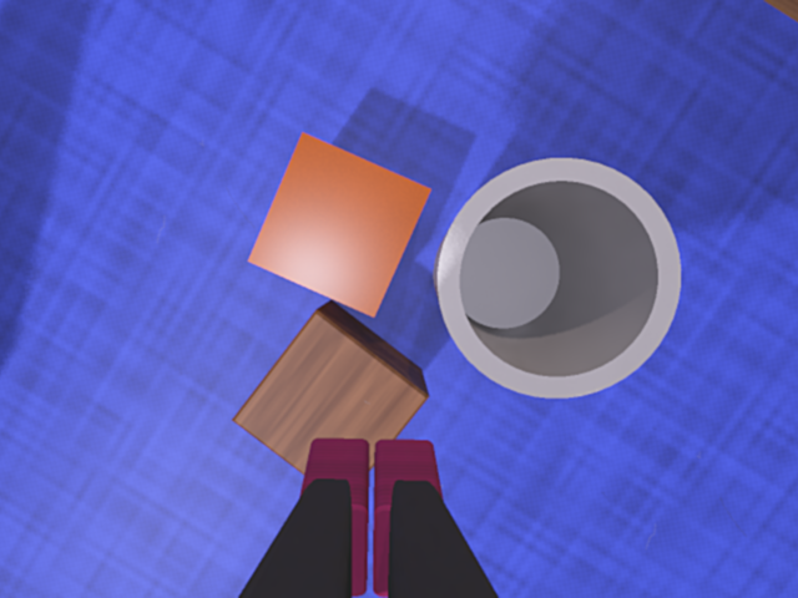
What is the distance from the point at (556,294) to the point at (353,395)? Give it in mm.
72

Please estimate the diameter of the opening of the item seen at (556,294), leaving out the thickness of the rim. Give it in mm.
41

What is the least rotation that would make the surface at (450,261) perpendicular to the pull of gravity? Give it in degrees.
0

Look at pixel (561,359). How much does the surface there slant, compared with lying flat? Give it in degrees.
86

